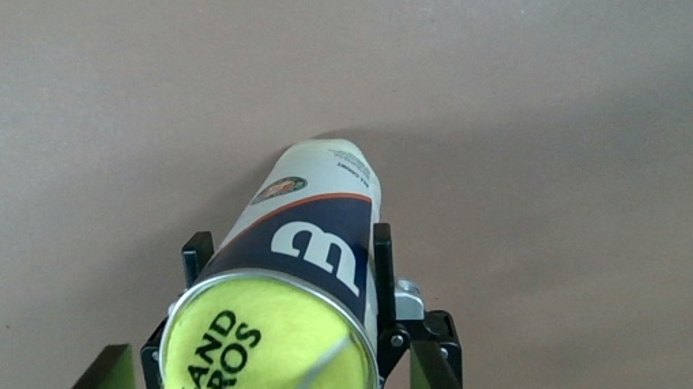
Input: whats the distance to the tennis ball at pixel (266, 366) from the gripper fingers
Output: 0.015 m
